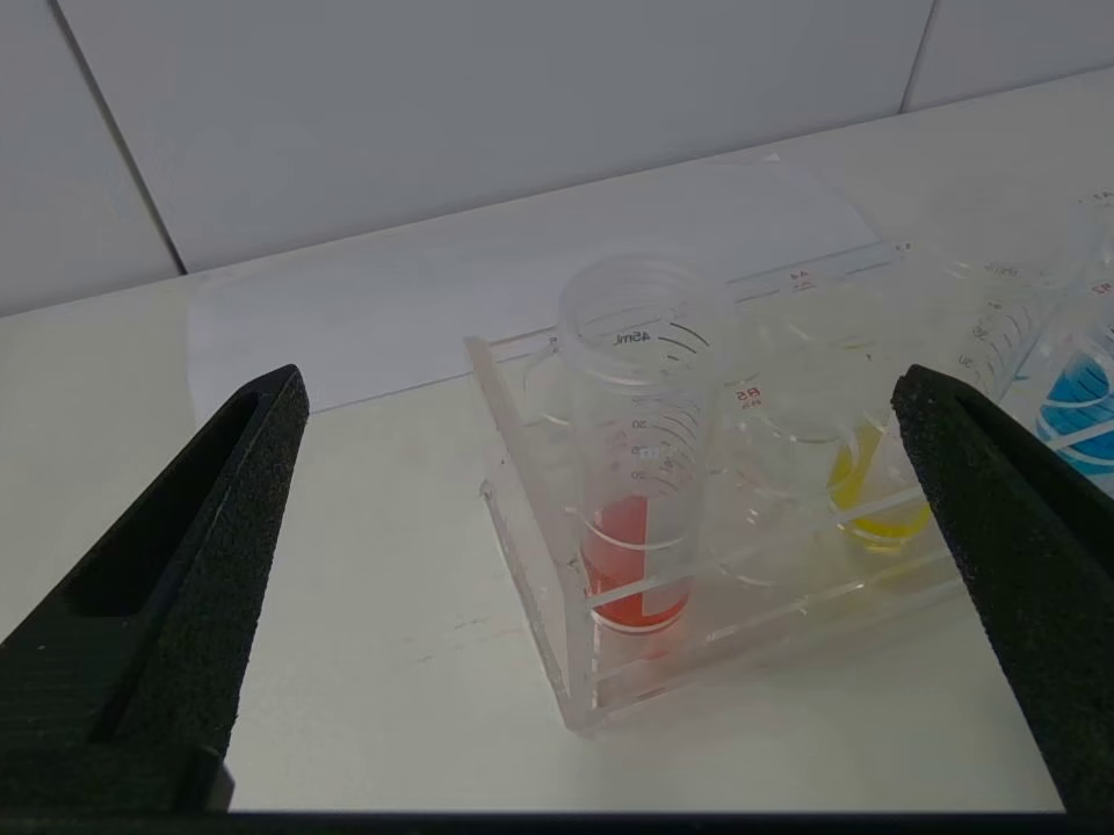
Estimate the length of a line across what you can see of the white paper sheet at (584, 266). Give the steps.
Actual size ≈ 31.0 cm
Endpoints: (188, 358), (850, 206)
Size in pixels = √((850 - 188)² + (358 - 206)²) = 679 px
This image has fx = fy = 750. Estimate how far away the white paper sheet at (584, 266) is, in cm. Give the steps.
Depth = focal length · actual size / size in pixels = 750 · 31.0 / 679 = 34.2 cm
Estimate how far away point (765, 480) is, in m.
0.256
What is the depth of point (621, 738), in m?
0.204
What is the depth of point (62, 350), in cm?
31.9
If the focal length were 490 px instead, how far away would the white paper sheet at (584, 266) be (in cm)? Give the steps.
Depth = focal length · actual size / size in pixels = 490 · 31.0 / 679 = 22.4 cm
